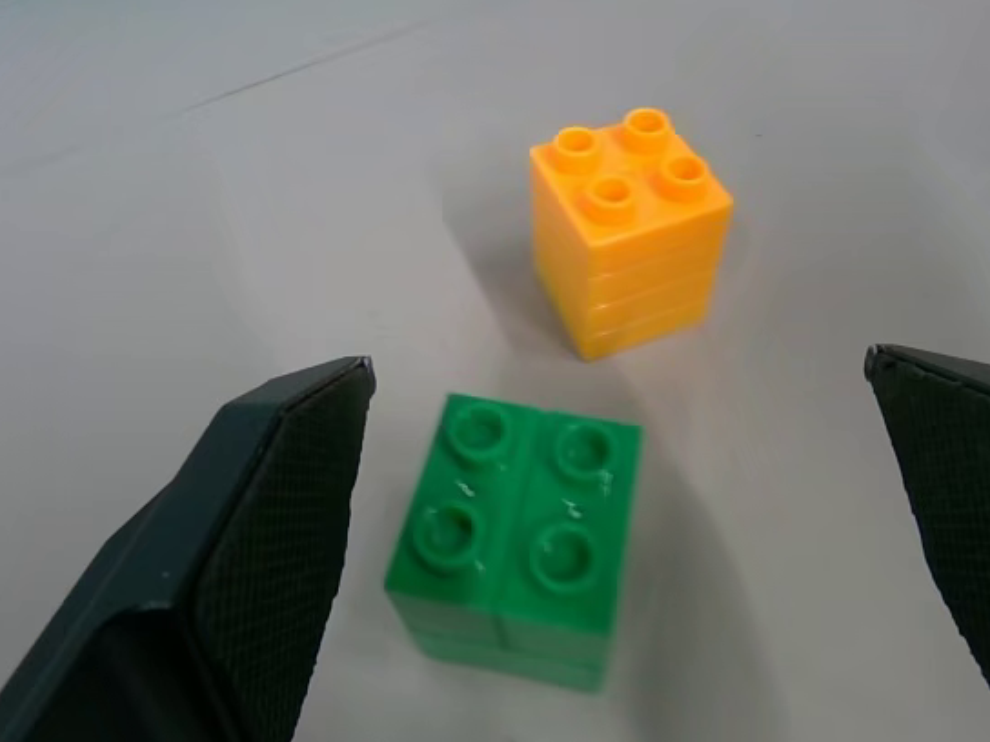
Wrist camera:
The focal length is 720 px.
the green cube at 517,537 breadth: 32 mm
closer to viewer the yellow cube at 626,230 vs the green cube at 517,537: the green cube
